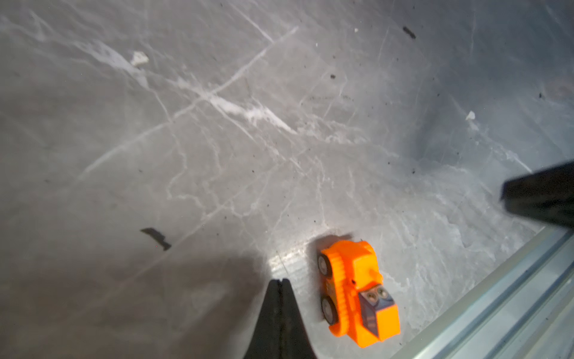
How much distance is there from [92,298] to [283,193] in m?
0.10

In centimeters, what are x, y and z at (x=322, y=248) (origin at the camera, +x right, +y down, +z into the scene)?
(2.6, 4.1, 12.0)

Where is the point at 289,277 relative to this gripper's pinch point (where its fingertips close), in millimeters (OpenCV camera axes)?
(6, 2, 18)

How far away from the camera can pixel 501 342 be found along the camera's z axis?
6.61 inches

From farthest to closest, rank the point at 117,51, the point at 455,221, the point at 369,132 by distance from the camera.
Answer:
the point at 455,221, the point at 369,132, the point at 117,51

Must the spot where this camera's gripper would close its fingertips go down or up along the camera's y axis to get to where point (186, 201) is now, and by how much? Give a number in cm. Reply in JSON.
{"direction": "up", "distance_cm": 3.9}

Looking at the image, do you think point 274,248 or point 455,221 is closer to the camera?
point 274,248

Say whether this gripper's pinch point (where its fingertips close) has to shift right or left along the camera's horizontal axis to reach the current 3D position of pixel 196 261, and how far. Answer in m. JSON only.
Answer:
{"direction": "left", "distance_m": 0.040}

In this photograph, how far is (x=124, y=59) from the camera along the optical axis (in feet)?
0.31

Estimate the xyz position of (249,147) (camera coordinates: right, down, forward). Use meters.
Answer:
(-0.017, -0.015, 0.111)

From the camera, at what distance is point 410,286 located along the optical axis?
0.458 ft

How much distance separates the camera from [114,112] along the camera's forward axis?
0.09 meters

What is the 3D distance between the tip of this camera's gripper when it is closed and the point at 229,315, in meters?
0.03

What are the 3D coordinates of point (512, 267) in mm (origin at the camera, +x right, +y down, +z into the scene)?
(208, 77, 180)

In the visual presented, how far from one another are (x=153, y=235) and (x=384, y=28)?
0.20 meters

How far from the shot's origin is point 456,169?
0.17 meters

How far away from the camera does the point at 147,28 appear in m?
0.10

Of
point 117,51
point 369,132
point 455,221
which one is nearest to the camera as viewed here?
point 117,51

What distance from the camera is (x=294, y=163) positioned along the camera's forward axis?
0.12 metres

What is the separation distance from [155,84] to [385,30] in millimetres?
162

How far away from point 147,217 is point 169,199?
1.2 centimetres

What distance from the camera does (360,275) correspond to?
0.10m

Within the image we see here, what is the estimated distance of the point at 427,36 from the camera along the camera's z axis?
0.545ft

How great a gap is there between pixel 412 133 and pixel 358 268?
10.8 cm

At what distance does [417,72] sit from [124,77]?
19.5 cm

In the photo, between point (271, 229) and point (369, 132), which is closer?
point (271, 229)

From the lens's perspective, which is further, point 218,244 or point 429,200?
point 429,200
